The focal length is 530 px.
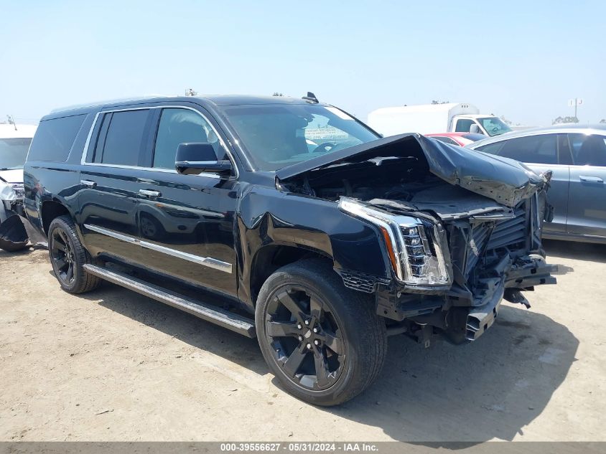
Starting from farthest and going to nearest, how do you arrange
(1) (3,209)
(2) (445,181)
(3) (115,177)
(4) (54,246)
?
(1) (3,209) > (4) (54,246) > (3) (115,177) > (2) (445,181)

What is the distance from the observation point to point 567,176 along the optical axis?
21.1ft

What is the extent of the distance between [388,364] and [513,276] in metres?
1.10

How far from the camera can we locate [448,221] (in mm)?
3049

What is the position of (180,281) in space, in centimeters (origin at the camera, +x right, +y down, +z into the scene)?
(-101, 45, 436)

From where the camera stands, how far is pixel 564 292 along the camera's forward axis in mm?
5326

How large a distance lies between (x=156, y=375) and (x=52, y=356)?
1.07 metres

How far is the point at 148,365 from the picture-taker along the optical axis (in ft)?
13.5

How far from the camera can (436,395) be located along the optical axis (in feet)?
11.6

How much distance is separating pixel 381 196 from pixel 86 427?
2417mm

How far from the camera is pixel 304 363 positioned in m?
3.51

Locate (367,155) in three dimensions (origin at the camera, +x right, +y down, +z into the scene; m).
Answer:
(0.42, -0.46, 3.45)

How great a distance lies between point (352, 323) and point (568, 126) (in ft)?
17.0

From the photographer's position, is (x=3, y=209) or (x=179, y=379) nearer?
(x=179, y=379)

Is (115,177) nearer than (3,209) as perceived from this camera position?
Yes

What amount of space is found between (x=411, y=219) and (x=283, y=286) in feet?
3.16

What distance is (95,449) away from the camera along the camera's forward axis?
3.09 meters

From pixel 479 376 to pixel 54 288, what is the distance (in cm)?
486

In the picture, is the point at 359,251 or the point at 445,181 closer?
the point at 359,251

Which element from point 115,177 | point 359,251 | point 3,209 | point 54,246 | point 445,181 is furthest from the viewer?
point 3,209

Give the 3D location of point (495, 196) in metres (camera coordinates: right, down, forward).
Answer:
(1.28, -0.20, 3.52)

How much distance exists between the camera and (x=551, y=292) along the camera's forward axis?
534 cm

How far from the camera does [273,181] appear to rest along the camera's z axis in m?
3.54
